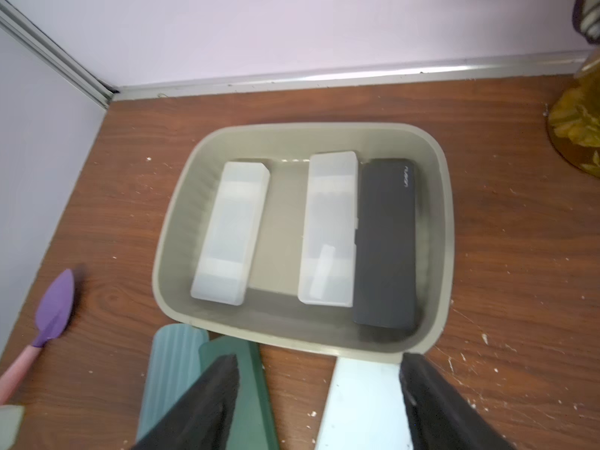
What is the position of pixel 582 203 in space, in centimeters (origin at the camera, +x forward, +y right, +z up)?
(29.9, 34.4, 2.4)

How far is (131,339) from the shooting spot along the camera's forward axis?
0.382 metres

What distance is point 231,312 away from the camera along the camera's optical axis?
0.340 metres

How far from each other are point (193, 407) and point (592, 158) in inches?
17.98

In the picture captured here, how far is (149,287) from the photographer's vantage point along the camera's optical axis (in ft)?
1.324

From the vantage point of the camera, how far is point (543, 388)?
25.3cm

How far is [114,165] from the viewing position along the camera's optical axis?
0.525 meters

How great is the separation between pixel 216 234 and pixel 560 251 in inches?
17.10

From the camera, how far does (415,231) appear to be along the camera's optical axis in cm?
30.2

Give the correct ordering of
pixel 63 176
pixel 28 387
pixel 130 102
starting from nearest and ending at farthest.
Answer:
pixel 28 387 → pixel 63 176 → pixel 130 102

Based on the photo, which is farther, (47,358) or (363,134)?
(47,358)

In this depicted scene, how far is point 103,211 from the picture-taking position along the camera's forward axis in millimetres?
488

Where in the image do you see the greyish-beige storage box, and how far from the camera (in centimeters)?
(170, 249), 35.6 centimeters

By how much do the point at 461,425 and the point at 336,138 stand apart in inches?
13.16

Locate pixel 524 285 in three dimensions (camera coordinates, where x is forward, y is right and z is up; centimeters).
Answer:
(28.6, 25.9, -6.6)

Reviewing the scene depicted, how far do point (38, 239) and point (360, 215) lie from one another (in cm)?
61.3

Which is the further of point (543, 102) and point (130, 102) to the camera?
point (130, 102)

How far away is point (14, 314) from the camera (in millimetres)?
456
